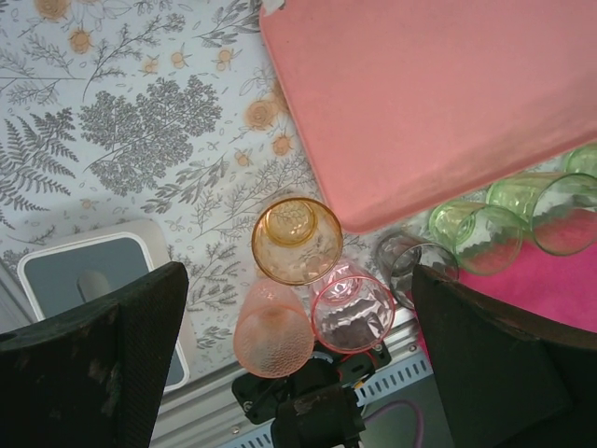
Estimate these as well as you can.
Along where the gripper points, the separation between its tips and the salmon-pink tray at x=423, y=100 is 28.1 centimetres.
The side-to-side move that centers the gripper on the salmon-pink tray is 13.6 centimetres right.
